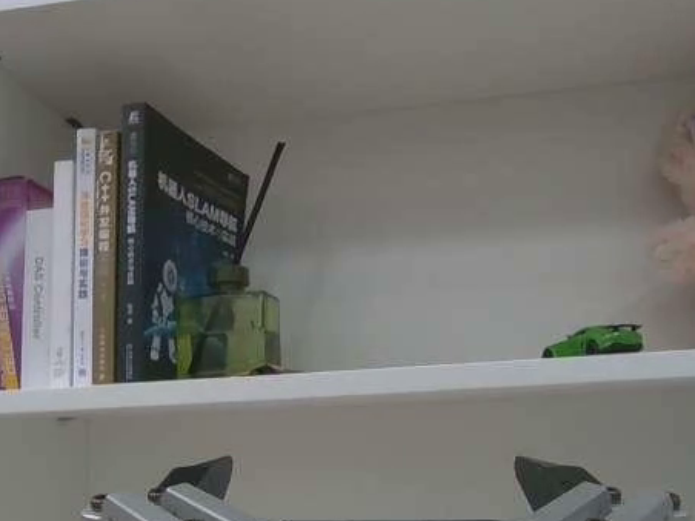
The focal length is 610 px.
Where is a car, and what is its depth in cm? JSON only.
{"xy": [594, 338], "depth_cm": 42.5}
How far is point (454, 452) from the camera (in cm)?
63.5
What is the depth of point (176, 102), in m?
0.672
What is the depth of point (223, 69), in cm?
61.5
